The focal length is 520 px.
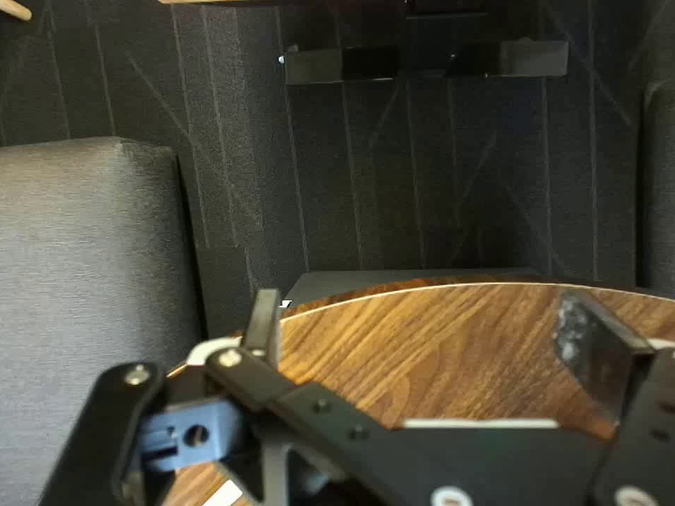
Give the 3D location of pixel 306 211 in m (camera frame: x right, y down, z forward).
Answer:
(-0.080, -0.109, 1.336)

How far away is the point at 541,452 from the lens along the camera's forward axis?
0.091 m

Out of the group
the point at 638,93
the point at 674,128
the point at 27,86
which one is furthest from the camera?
the point at 27,86

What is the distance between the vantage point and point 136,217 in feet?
3.399

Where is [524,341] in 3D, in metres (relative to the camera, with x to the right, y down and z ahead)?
(0.108, 0.051, 0.303)

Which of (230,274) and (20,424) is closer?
(20,424)

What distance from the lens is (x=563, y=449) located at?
92mm

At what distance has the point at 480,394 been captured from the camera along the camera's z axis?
313 mm

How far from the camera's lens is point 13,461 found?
1090 millimetres

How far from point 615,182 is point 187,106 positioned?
1.068m

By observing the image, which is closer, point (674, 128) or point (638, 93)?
point (674, 128)

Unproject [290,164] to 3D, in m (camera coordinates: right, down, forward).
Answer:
(-0.121, -0.228, 1.318)

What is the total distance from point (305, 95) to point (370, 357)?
1.078 metres

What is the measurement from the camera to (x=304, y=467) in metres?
0.099

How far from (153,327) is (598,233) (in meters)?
1.062

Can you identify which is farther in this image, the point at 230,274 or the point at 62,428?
the point at 230,274

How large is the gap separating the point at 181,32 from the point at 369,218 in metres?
0.661

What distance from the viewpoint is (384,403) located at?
316 mm

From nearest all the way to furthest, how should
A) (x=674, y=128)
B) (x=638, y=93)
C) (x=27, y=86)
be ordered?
1. (x=674, y=128)
2. (x=638, y=93)
3. (x=27, y=86)

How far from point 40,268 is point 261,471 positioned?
3.530ft

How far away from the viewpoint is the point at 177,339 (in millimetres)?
1157

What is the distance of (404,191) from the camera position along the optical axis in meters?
1.302

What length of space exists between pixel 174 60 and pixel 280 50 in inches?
10.75
